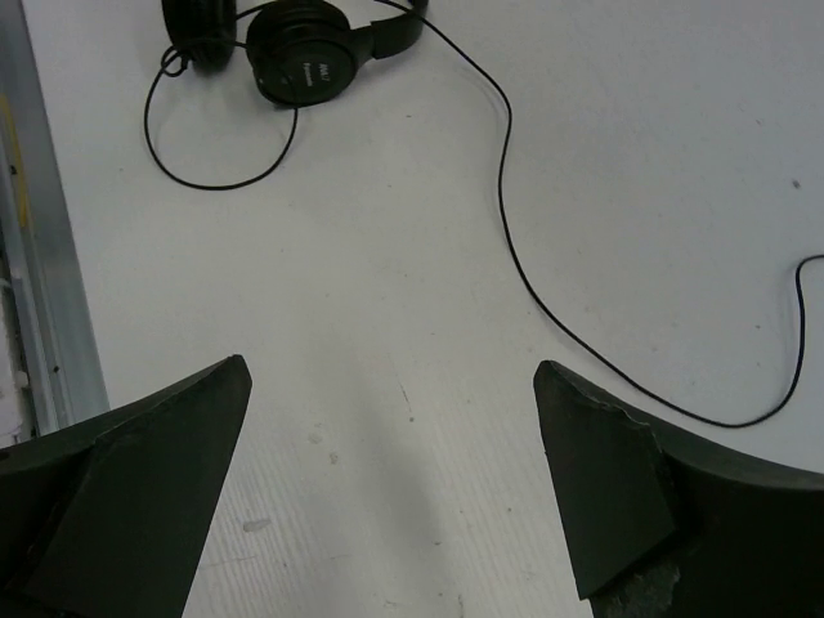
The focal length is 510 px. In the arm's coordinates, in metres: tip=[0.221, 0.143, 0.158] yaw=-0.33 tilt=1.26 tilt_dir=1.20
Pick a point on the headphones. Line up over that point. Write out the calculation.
Headphones: pixel (303, 58)
Where the gripper would land: (371, 437)
Error right in the picture ≈ -0.053 m
Error up in the picture ≈ 0.220 m
Picture right, in the arm's axes = (cos(yaw), sin(yaw)) = (cos(-0.33), sin(-0.33)) = (0.946, -0.324)
Picture up, in the arm's axes = (-sin(yaw), cos(yaw)) = (0.324, 0.946)
Move = error right × picture right + error up × picture up = -0.053 × (0.946, -0.324) + 0.220 × (0.324, 0.946) = (0.021, 0.225) m
Goal = tip + move = (0.221, 0.143) + (0.021, 0.225) = (0.242, 0.368) m
Distance to move = √(0.021² + 0.225²) = 0.226 m
Lined up before moving (within 0.02 m)? 0.226 ≥ 0.02, so no
